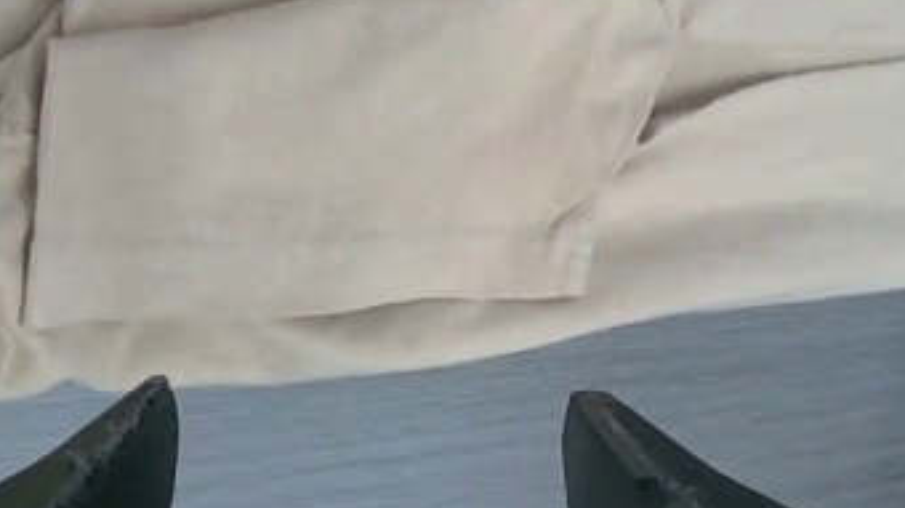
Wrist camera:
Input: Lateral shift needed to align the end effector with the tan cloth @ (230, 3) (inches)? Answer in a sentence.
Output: To line the gripper up with the tan cloth @ (230, 3), it needs to move 1.6 inches to the left.
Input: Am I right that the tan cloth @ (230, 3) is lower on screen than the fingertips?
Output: No.
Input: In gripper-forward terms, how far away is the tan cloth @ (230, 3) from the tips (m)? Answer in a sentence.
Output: The remaining forward travel before the fingers are even with the tan cloth @ (230, 3) is 0.152 meters.
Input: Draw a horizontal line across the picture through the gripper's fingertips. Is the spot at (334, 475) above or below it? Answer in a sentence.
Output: The spot at (334, 475) appears below the gripper's fingertips in the picture.
